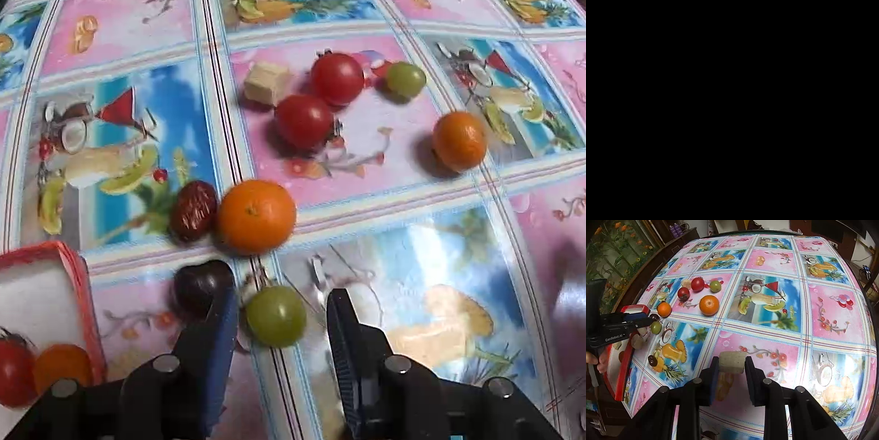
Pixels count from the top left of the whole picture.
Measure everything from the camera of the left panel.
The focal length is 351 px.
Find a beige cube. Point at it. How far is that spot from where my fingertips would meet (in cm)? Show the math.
Where the fingertips would meet: pixel (281, 297), depth ≈ 13.1 cm
Beige cube: pixel (267, 82), depth ≈ 17.9 cm
Forward = object depth - fingertip depth = 17.9 - 13.1 = 4.8 cm
Right of the fingertips ≈ -0.8 cm
Down from the fingertips ≈ -10.1 cm
Total distance = √(forward² + right² + down²) = √(4.8² + (-0.8)² + (-10.1)²) = 11.2 cm
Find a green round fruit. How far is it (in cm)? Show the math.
Position in the image: (277, 315)
Edges: (248, 329), (304, 306)
Span in pixels = √((304 - 248)² + (329 - 306)²) = 61 px
True span ≈ 2.5 cm
Distance = focal length · true span / span in pixels = 351 · 2.5 / 61 = 14.4 cm
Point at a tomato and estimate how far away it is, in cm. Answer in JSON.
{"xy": [9, 373], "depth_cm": 10.6}
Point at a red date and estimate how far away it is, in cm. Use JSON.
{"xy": [194, 212], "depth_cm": 15.6}
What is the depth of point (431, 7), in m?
0.25
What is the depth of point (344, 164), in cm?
18.6
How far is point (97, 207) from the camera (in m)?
0.17
